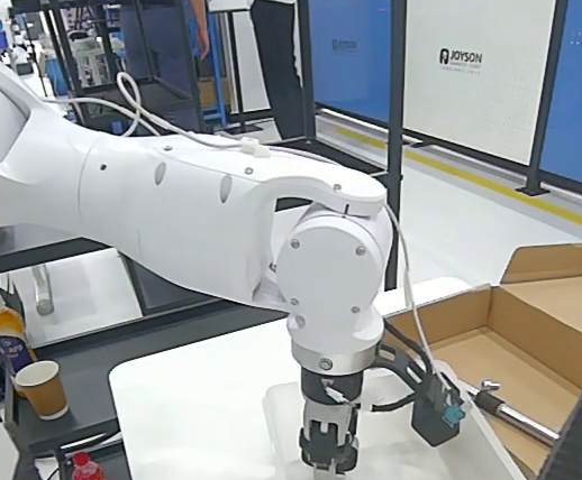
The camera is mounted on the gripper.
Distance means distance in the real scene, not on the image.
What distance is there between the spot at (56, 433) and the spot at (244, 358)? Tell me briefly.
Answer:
Straight line: 549 mm.
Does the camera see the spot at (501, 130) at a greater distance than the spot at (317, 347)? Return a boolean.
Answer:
True
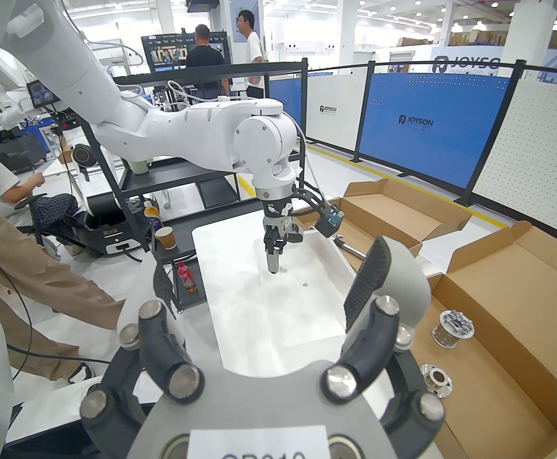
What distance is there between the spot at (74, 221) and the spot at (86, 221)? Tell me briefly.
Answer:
Straight line: 86 mm.
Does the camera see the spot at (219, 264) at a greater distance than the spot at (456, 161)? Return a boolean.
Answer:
False
